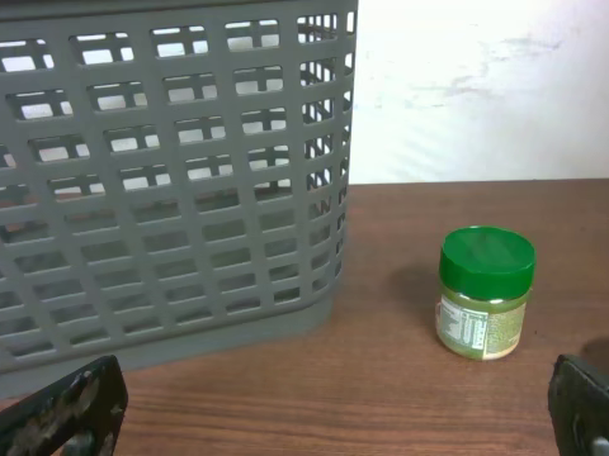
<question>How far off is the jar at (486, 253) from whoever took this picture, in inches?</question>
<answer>11.6in</answer>
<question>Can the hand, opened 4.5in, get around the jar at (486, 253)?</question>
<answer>yes</answer>
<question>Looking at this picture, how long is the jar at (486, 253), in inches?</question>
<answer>4.0in</answer>
